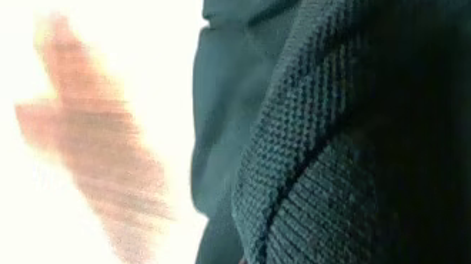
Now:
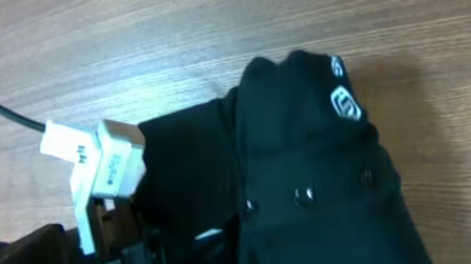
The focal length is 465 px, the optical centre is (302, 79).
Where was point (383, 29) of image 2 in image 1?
out of view
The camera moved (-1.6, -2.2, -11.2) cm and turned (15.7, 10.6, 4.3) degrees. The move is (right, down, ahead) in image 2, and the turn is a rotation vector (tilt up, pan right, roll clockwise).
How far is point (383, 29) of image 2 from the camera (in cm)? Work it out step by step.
Match in image 1: out of view, so can't triangulate
Depth by eye ≈ 34.4 cm
